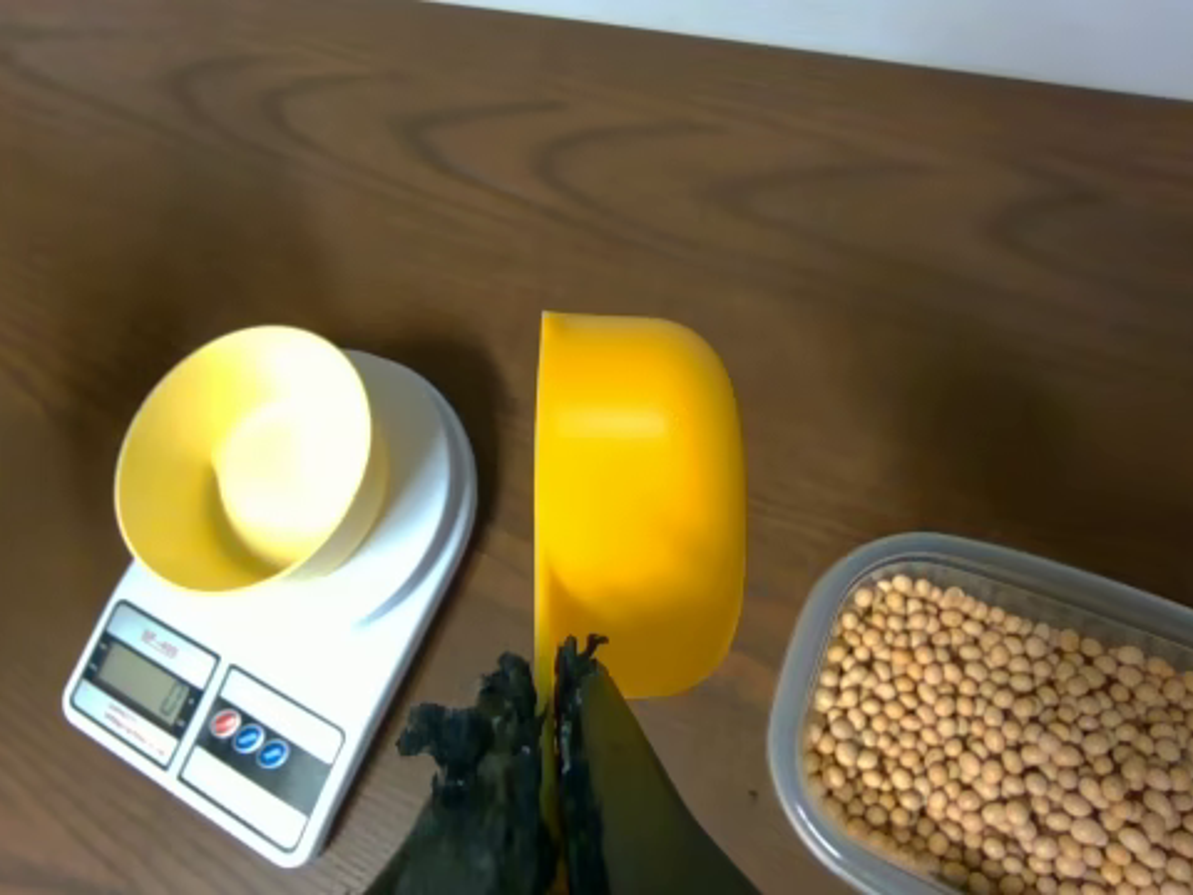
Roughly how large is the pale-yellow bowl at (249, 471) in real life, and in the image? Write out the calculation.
Physical size ≈ 10.9 cm
Opposite edges: (223, 336), (268, 578)
Apparent size = √((268 - 223)² + (578 - 336)²) = 246 px
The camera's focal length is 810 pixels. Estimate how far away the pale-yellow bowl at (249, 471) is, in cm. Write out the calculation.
Distance from the camera = focal length · physical size / apparent size = 810 · 10.9 / 246 = 35.9 cm
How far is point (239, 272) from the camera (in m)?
0.485
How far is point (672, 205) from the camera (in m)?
0.434
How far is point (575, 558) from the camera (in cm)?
11.0
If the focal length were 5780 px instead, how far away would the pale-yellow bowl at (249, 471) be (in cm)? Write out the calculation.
Distance from the camera = focal length · physical size / apparent size = 5780 · 10.9 / 246 = 256.1 cm
